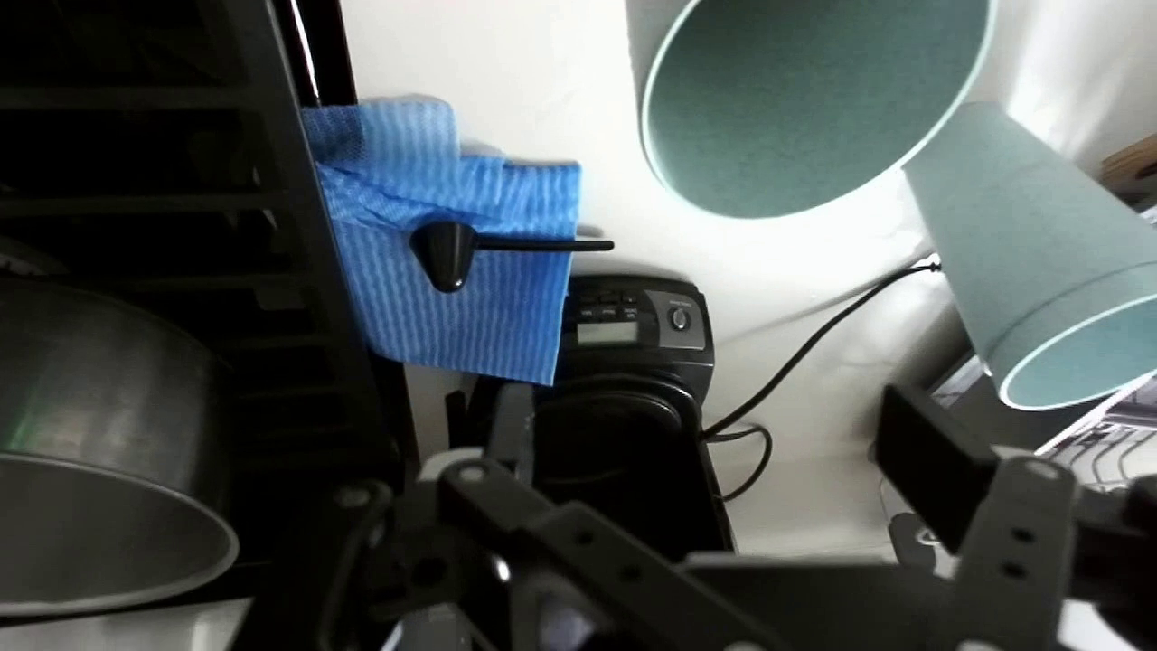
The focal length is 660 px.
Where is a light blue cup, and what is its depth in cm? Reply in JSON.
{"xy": [1046, 247], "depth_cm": 27.3}
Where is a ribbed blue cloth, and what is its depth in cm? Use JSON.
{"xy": [399, 177], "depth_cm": 29.8}
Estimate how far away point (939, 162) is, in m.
0.333
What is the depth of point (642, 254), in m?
0.384
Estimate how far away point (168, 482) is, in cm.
27.6
